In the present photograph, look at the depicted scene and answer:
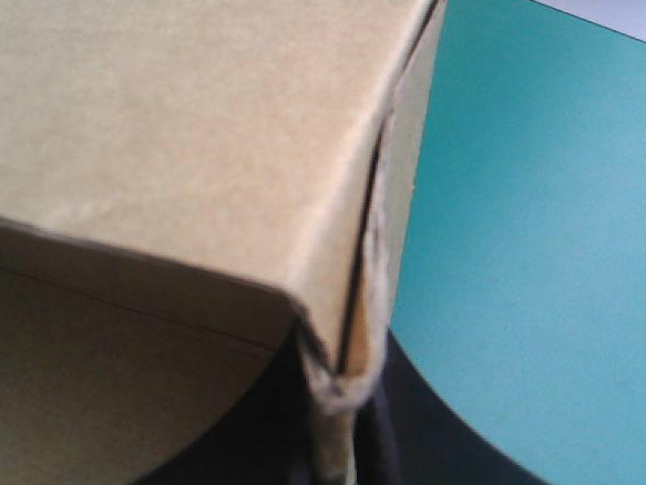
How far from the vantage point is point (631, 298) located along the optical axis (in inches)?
10.88

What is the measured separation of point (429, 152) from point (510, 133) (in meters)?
0.06

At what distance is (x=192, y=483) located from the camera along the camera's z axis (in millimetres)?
63

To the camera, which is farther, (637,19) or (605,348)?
(637,19)

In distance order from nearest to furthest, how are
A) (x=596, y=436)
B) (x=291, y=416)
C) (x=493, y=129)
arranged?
(x=291, y=416)
(x=596, y=436)
(x=493, y=129)

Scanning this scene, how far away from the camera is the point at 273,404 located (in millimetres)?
84

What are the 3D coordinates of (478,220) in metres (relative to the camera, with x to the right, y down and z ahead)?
(0.089, -0.012, 0.311)

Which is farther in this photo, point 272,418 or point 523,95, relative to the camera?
point 523,95

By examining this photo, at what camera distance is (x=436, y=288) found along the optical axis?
288 millimetres

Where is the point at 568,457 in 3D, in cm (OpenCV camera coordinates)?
(10.4, 9.1, 23.8)

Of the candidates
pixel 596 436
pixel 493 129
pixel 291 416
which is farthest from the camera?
pixel 493 129

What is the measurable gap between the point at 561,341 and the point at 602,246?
0.07 m

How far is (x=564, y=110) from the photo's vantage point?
0.36 metres

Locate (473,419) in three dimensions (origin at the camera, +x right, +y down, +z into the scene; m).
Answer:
(0.068, 0.080, 0.253)

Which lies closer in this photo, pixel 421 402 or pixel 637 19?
pixel 421 402

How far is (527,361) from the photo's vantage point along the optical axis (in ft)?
0.86

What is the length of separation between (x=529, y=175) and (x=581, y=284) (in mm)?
77

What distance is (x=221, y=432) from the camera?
0.08 m

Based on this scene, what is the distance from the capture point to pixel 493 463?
0.07m

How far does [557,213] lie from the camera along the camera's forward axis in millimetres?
312

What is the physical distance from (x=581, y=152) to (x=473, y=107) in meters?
0.07

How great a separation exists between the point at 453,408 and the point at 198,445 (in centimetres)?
20.5
